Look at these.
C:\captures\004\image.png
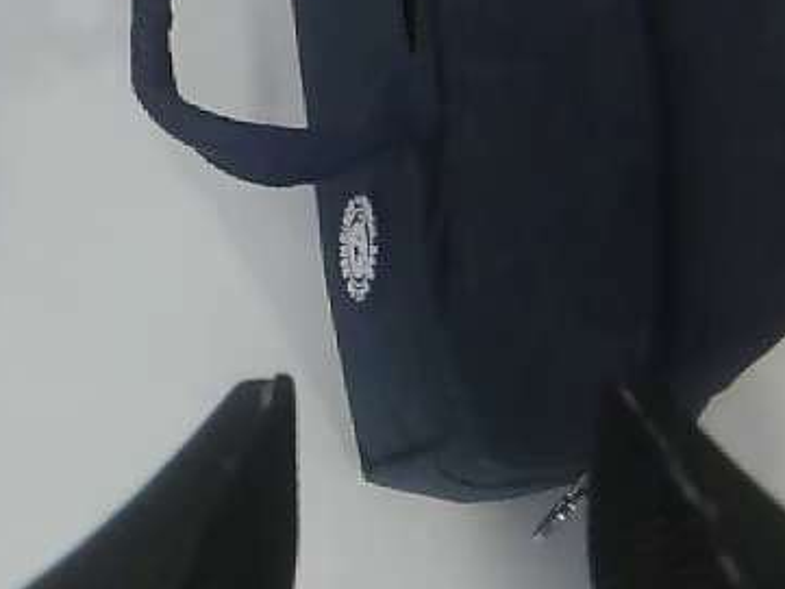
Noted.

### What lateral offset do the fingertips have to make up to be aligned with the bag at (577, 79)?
Right by 29 mm.

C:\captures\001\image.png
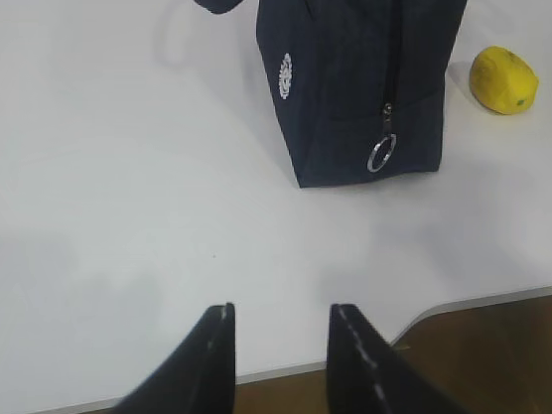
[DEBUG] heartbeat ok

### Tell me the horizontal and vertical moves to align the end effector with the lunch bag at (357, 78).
Right by 49 mm, up by 43 mm.

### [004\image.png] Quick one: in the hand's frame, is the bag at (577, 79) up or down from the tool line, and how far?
Up by 11 mm.

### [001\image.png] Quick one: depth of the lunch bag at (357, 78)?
310 mm.

